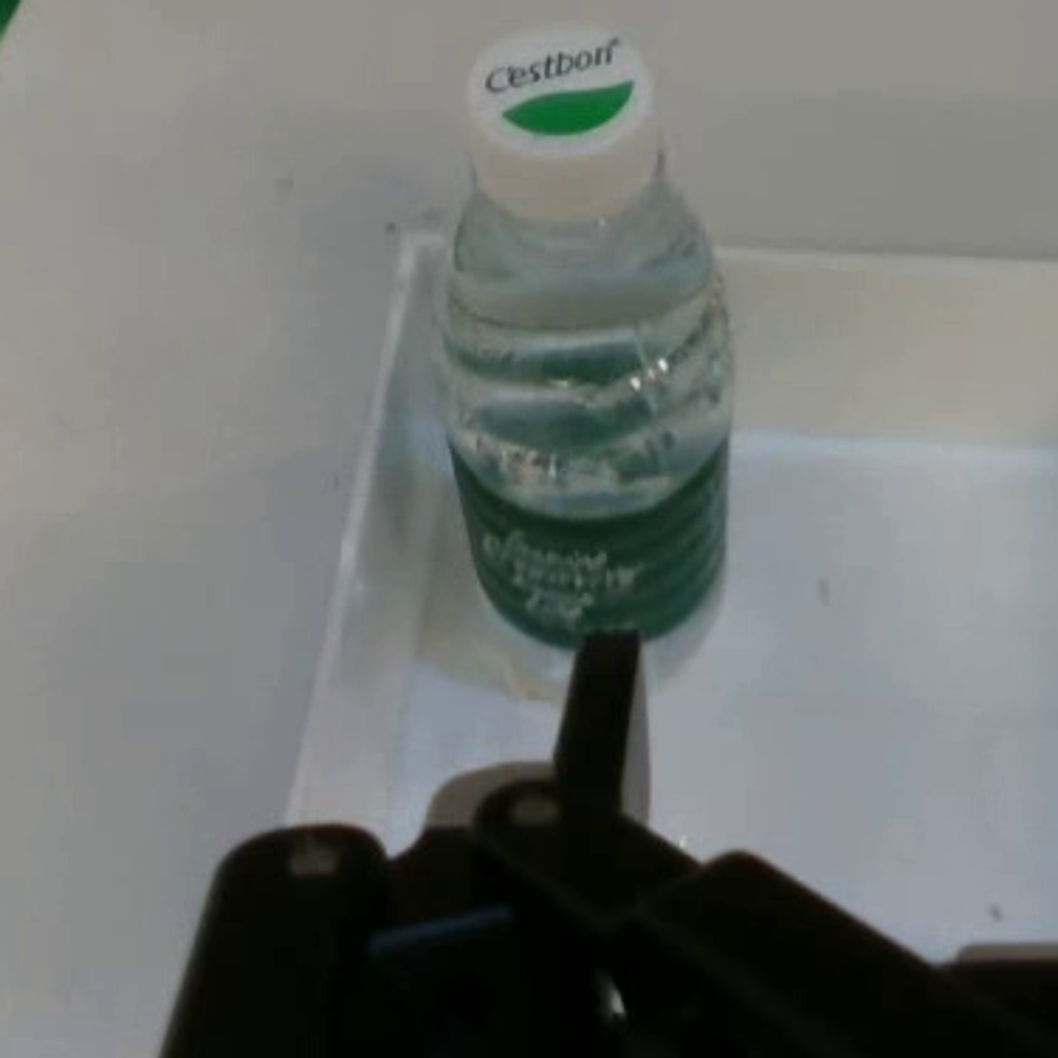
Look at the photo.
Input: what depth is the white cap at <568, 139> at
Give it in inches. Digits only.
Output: 10.8
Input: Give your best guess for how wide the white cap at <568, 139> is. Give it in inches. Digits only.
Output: 1.2
